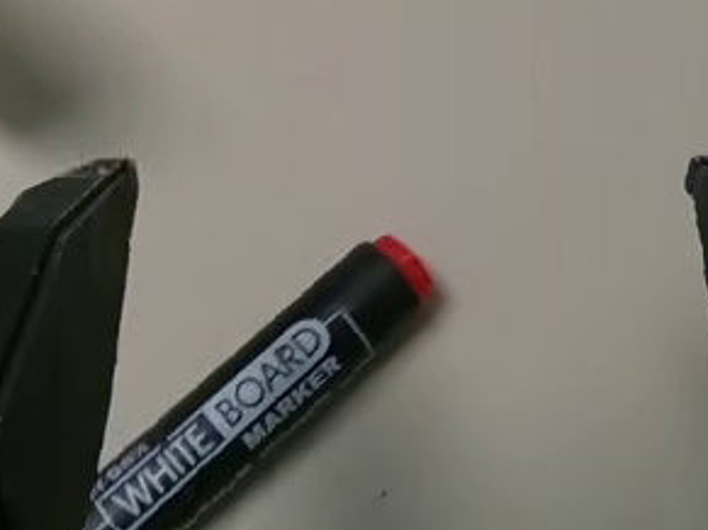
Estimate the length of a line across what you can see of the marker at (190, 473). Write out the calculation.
Real size ~ 1.7 cm
Edges: (151, 432), (216, 501)
Size in pixels = sqrt((216 - 151)**2 + (501 - 432)**2) = 95 px
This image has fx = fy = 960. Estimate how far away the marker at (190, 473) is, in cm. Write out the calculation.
Distance from the camera = focal length * real size / size in pixels = 960 * 1.7 / 95 = 17.2 cm
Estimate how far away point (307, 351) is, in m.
0.18
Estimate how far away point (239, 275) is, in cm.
20.0
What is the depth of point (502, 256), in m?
0.20
